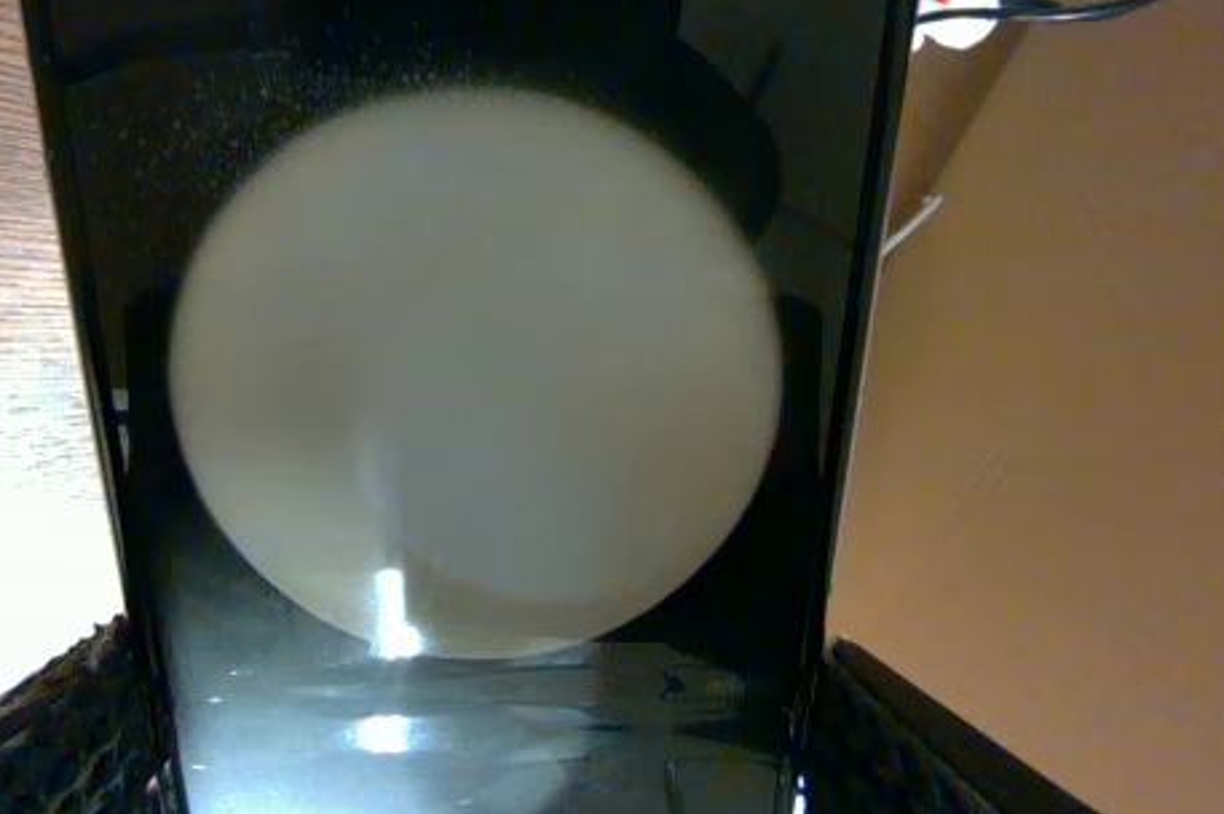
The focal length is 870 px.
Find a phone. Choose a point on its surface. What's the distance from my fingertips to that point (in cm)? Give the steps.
Where the fingertips would meet: at (486, 684), depth ~ 9.5 cm
Phone: at (234, 14), depth ~ 7.6 cm
Ahead = object depth - fingertip depth = 7.6 - 9.5 = -1.9 cm
Right of the fingertips ~ -2.2 cm
Down from the fingertips ~ -6.5 cm
Total distance = sqrt(ahead**2 + right**2 + down**2) = sqrt((-1.9)**2 + (-2.2)**2 + (-6.5)**2) = 7.1 cm
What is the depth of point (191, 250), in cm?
8.2
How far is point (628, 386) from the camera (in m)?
0.088
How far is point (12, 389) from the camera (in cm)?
22.1
